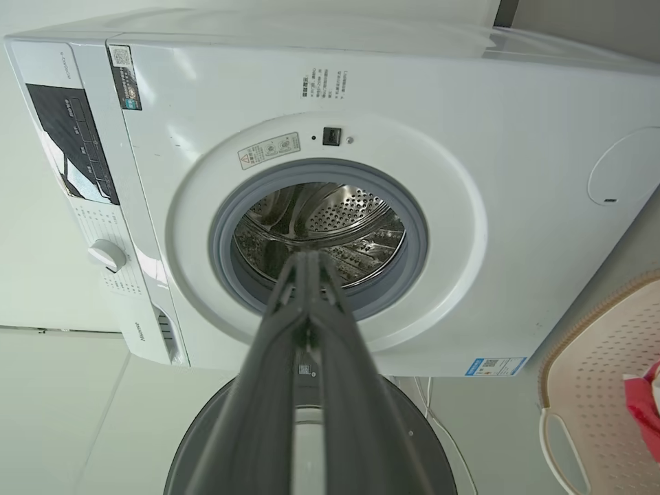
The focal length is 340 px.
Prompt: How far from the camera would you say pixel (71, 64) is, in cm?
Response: 34.5 cm.

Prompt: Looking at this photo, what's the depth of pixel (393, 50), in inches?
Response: 14.5 in.

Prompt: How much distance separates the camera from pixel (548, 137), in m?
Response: 0.433 m.

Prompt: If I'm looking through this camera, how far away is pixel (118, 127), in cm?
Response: 38.7 cm.

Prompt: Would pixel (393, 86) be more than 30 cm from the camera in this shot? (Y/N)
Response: Y.

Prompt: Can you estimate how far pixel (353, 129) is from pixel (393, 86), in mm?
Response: 69 mm.

